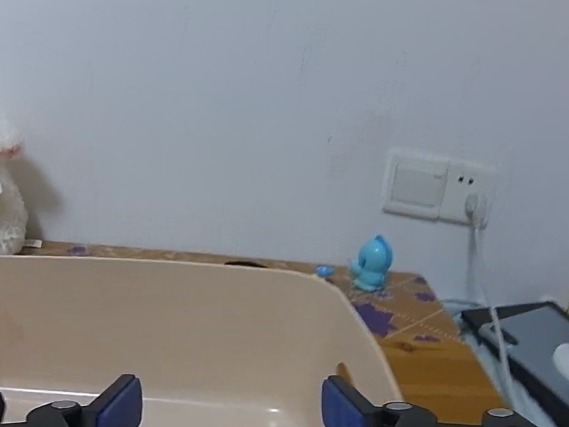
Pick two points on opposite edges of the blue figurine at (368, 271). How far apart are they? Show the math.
True size ≈ 7.0 cm
Opposite edges: (355, 286), (390, 246)
Size in pixels = √((390 - 355)² + (286 - 246)²) = 53 px
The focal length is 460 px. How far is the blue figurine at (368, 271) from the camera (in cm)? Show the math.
Depth = focal length × true size / size in pixels = 460 × 7.0 / 53 = 60.8 cm
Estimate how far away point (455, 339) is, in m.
0.486
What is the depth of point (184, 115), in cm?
58.2
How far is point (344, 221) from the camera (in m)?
0.636
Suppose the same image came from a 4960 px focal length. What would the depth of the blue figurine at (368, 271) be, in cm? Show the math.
Depth = focal length × true size / size in pixels = 4960 × 7.0 / 53 = 655.1 cm
